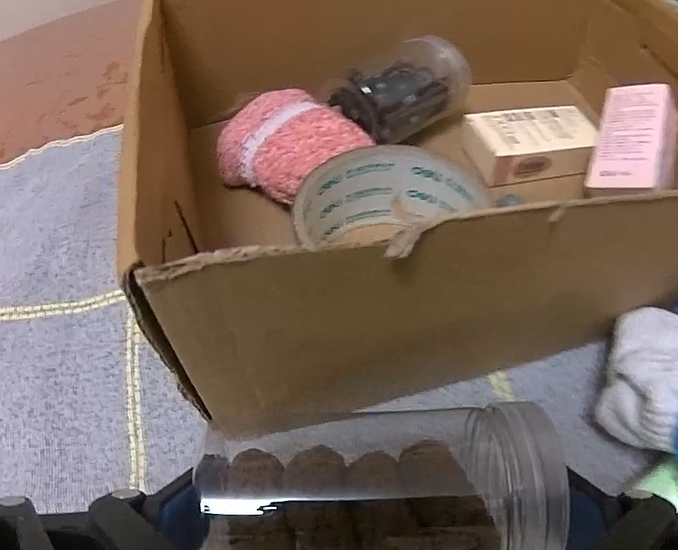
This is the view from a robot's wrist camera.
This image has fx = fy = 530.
Question: How far is the cookie jar seen at (383, 500) from me, looking through this camera? Use a full sentence.
Answer: The estimated depth of the cookie jar seen at (383, 500) from the camera is 10.5 centimetres.

Question: How far is the point at (629, 540) from me, looking through this camera? Use a full sentence.
Answer: The estimated depth of the point at (629, 540) from the camera is 6.8 centimetres.

Question: How far is the box seen at (461, 317) from me, looking through this camera? Use a full sentence.
Answer: The estimated depth of the box seen at (461, 317) from the camera is 14.2 centimetres.

Question: How far is the point at (391, 502) from me, looking through this camera? Use a full sentence.
Answer: The estimated depth of the point at (391, 502) from the camera is 10.5 centimetres.

Question: How far is the point at (169, 331) from me, looking through this camera? Use a full sentence.
Answer: The estimated depth of the point at (169, 331) from the camera is 11.9 centimetres.

